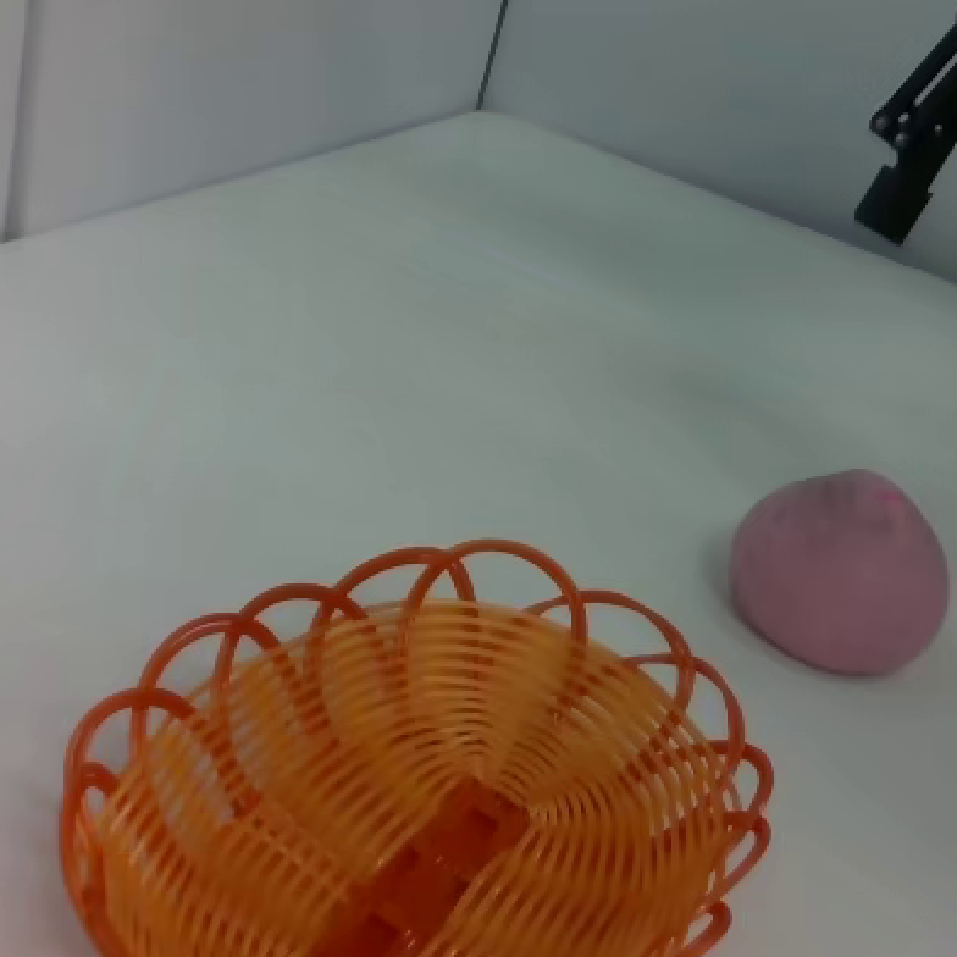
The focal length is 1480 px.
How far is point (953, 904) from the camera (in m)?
0.364
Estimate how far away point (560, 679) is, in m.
0.359
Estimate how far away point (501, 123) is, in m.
0.846
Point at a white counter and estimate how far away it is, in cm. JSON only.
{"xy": [203, 367], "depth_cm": 50.7}
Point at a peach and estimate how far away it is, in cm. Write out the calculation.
Pixel: (838, 574)
Opposite edges: (731, 572), (948, 572)
Apparent size = 948 - 731 = 217 px
Physical size ~ 6.2 cm
Distance from the camera = focal length * physical size / apparent size = 1480 * 6.2 / 217 = 42.3 cm
